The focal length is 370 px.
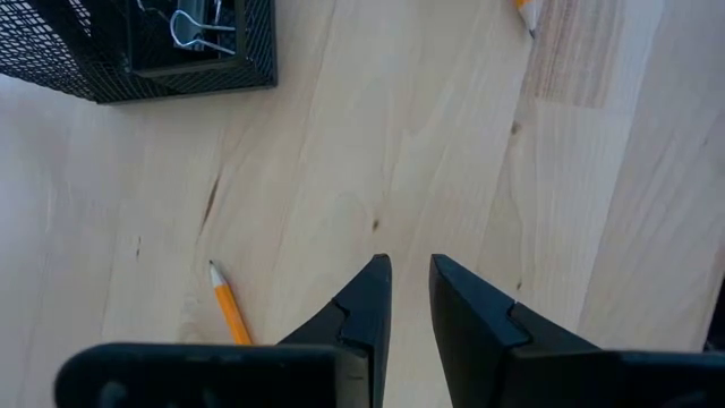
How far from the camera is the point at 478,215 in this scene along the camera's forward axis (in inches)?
6.66

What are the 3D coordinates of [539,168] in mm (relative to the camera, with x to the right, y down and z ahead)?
(78, -18, 164)

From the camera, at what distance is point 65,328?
0.213m

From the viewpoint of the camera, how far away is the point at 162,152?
199 mm

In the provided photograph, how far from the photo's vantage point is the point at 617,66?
15.8 cm

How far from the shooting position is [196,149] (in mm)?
196

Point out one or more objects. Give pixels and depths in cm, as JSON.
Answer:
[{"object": "organizer", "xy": [147, 45], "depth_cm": 16.2}]

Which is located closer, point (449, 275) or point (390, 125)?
point (449, 275)

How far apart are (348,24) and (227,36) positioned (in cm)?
5.8

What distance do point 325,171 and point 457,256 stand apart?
75mm

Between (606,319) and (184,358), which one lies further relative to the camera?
(606,319)

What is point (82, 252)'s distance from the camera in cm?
21.0

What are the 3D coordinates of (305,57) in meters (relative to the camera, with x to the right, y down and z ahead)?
(-0.030, -0.076, 0.184)

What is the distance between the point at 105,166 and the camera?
0.206 meters

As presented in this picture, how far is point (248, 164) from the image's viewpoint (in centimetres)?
19.0

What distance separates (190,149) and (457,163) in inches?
5.48

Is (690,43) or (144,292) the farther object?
(144,292)

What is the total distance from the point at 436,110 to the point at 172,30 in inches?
4.89
